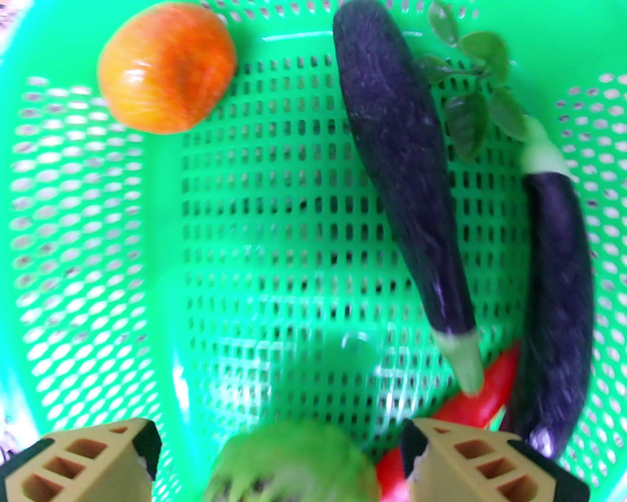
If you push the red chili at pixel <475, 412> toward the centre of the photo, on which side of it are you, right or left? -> right
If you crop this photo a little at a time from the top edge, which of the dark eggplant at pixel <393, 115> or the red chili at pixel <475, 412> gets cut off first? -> the dark eggplant
